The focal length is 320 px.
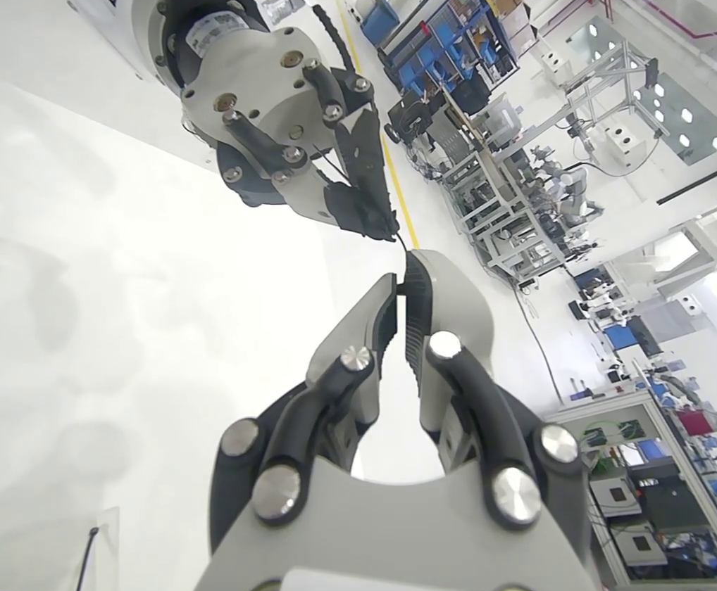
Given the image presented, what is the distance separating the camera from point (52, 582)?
0.270 m

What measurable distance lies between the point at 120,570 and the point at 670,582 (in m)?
3.413

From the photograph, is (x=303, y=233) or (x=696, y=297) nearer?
(x=303, y=233)

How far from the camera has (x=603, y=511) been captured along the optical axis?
234.7 centimetres

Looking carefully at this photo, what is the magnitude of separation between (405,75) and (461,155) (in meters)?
1.844

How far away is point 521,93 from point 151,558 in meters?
8.256

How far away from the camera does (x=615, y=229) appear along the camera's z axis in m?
5.739

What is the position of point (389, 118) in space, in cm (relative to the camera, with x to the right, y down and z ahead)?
(39.9, -223.7, 374.4)

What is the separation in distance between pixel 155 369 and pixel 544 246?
4714mm

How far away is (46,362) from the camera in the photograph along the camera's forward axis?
0.315 meters

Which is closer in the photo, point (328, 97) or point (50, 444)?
point (328, 97)

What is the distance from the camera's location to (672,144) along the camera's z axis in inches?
198.25

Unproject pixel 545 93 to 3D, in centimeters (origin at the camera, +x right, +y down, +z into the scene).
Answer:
(390.8, -422.4, 576.0)

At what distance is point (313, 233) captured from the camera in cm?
64.9

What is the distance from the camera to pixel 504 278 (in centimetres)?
427.8

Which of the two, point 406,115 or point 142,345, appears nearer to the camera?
point 142,345

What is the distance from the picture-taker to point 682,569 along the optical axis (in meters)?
2.129

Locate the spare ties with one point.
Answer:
(81, 577)

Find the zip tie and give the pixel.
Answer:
(401, 288)
